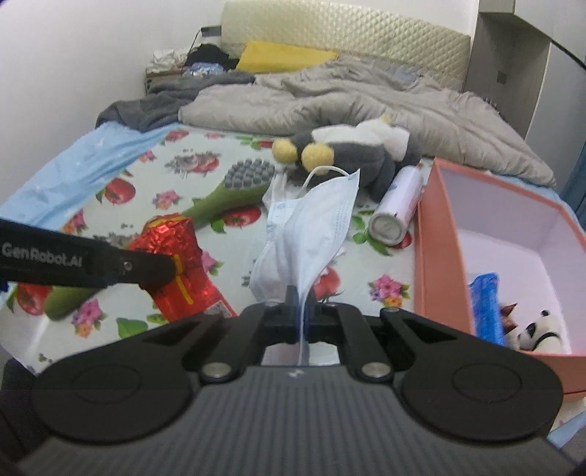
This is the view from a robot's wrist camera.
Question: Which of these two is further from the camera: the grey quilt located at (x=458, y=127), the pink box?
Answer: grey quilt

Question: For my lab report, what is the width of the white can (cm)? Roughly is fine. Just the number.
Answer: 6

